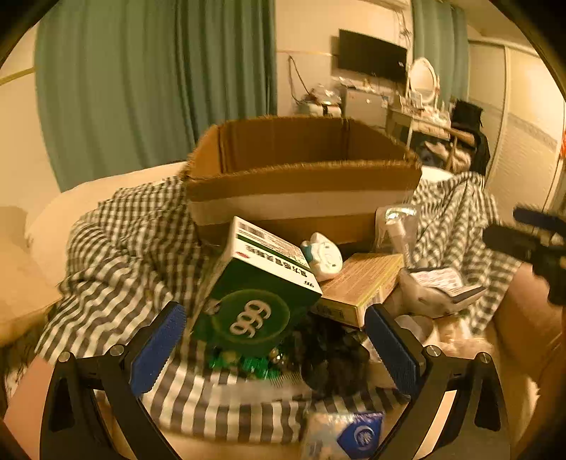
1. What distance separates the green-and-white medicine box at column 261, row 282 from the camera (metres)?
0.135 m
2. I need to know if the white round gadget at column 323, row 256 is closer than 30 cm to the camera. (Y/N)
Y
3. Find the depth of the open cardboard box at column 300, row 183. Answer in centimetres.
18.9 cm
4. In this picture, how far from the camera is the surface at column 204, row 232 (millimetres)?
211 mm
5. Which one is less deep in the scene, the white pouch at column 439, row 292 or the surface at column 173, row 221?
the white pouch at column 439, row 292
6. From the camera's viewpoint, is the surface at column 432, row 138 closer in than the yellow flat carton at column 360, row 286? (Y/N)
N
